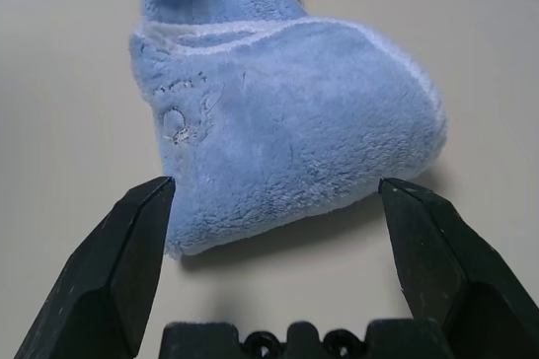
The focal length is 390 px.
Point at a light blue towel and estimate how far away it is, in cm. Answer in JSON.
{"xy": [284, 108], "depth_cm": 11.2}
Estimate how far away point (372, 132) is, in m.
0.107
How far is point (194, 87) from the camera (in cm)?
13.0
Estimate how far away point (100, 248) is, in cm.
8.2
